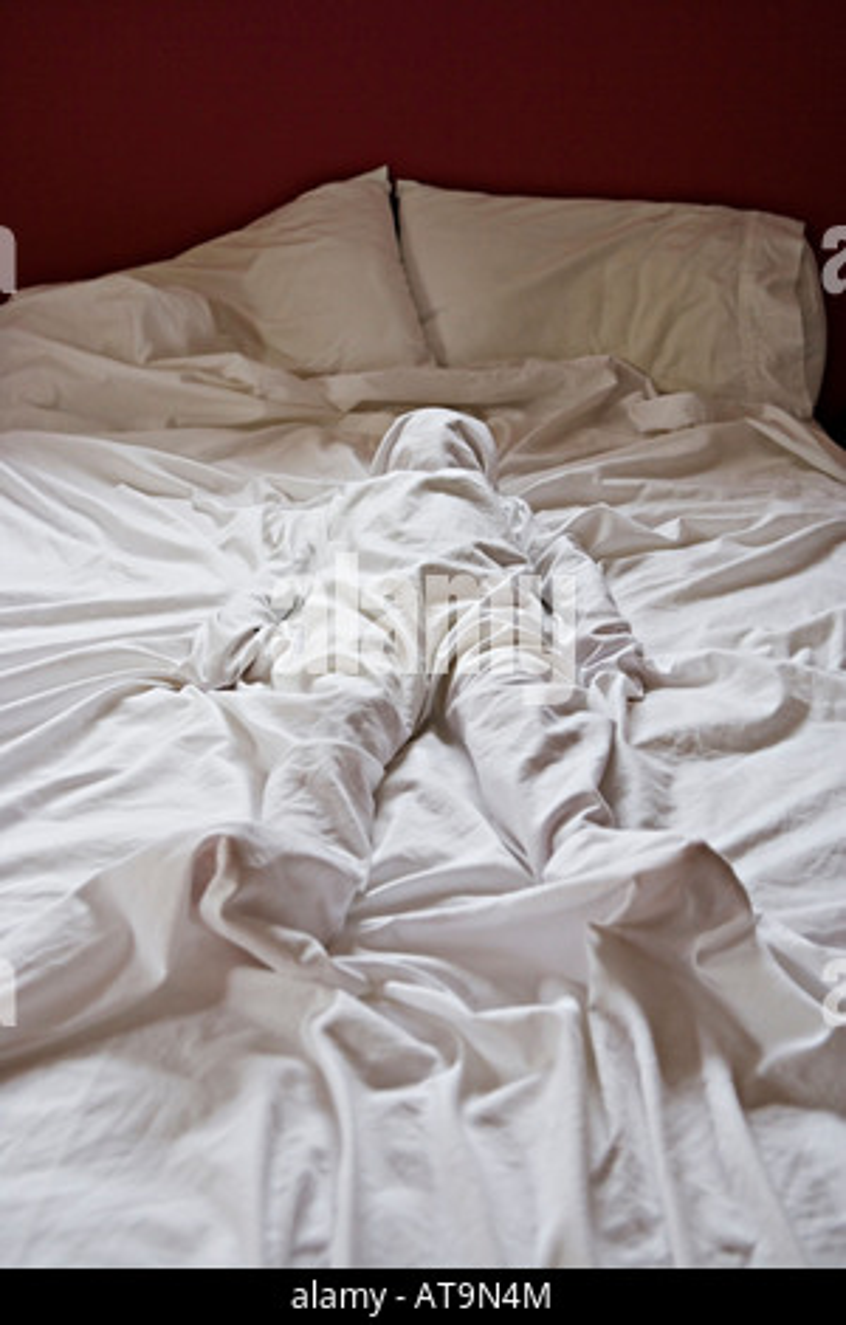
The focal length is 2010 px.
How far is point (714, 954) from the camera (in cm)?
181.8
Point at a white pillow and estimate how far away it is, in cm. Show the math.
Location: (618, 288)
Edge pixels: (404, 249), (822, 322)
Apparent size = √((822 − 404)² + (322 − 249)²) = 424 px
Real size ≈ 66.0 cm
Depth = focal length × real size ÷ apparent size = 2010 × 66.0 ÷ 424 = 312.9 cm
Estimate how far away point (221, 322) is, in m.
3.089
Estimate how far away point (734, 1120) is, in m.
1.732
